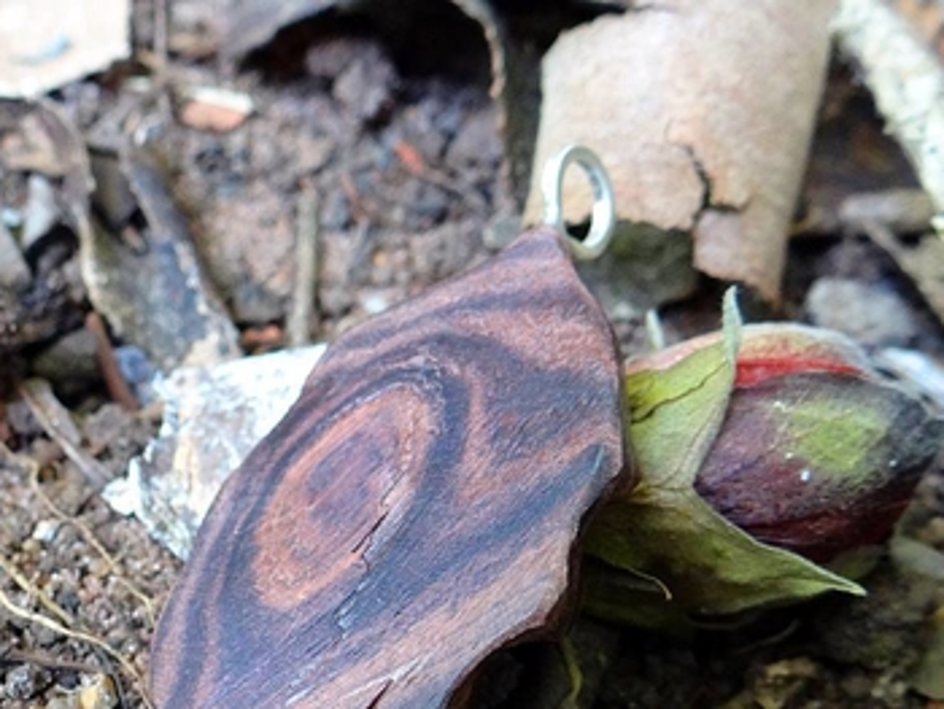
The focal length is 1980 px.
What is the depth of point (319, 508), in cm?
11.8
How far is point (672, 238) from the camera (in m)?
0.14
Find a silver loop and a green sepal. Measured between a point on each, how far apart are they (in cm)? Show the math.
Silver loop: pixel (597, 200), depth ≈ 13.1 cm
Green sepal: pixel (675, 508), depth ≈ 11.5 cm
Gap in the image plane ≈ 2.0 cm
Depth gap = 13.1 - 11.5 = 1.6 cm
Distance = √(gap in the image plane² + depth gap²) = √(2.0² + 1.6²) = 2.6 cm
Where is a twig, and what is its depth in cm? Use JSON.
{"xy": [31, 613], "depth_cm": 12.6}
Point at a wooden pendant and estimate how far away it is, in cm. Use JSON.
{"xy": [384, 537], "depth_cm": 11.4}
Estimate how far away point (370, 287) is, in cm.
15.0
